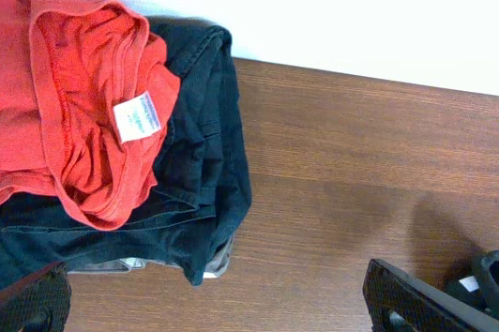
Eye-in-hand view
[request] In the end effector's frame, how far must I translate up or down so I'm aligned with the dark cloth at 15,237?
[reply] 4.1 inches down
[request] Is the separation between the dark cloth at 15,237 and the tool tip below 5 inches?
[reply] no
